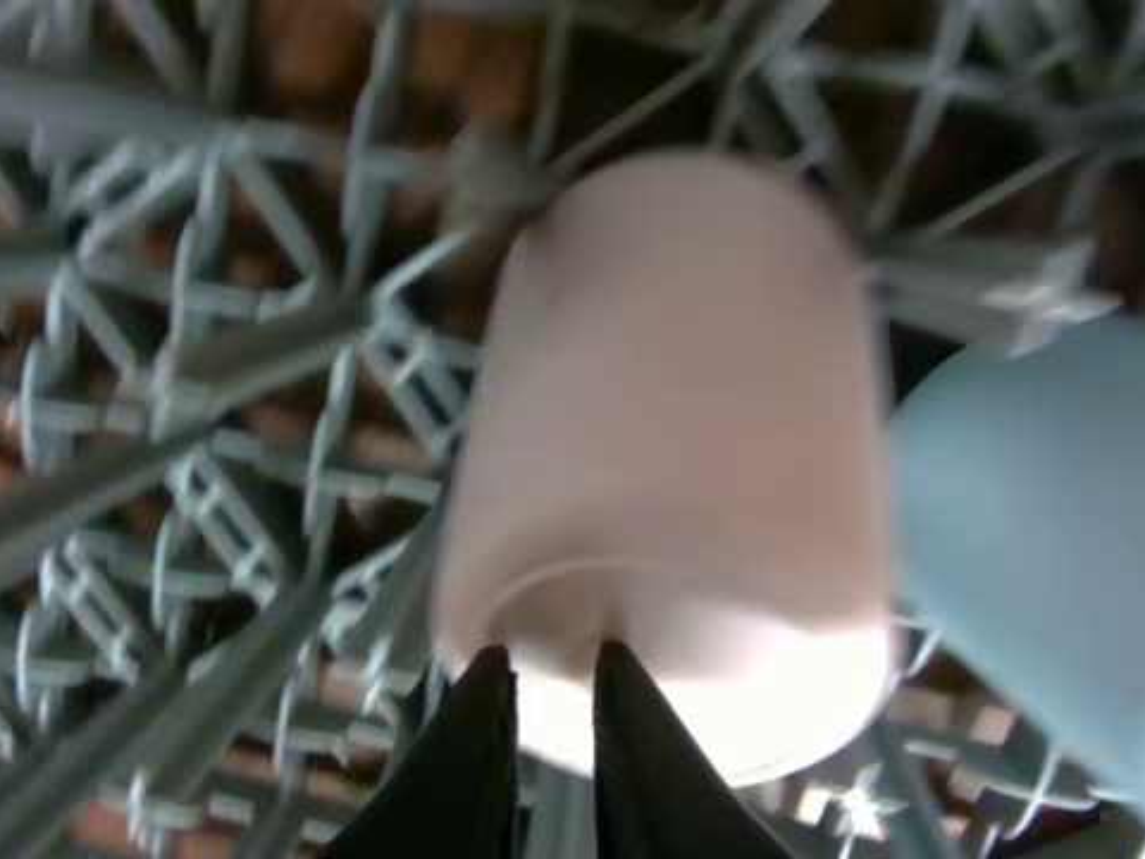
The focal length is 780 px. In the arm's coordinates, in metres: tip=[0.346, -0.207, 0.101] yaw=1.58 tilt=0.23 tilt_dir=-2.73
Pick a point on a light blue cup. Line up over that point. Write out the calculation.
Light blue cup: pixel (1105, 454)
Where the gripper would land: (540, 688)
Offset right in the image ≈ 0.085 m
Offset up in the image ≈ 0.025 m
Image right, in the arm's axes = (cos(yaw), sin(yaw)) = (cos(1.58), sin(1.58)) = (-0.009, 1.000)
Image up, in the arm's axes = (-sin(yaw), cos(yaw)) = (-1.000, -0.009)
Move = offset right × image right + offset up × image up = 0.085 × (-0.009, 1.000) + 0.025 × (-1.000, -0.009) = (-0.026, 0.085) m
Goal = tip + move = (0.346, -0.207) + (-0.026, 0.085) = (0.320, -0.122) m
Distance to move = √((-0.026)² + 0.085²) = 0.089 m
Lined up to begin with (within 0.02 m)? 0.089 ≥ 0.02, so no
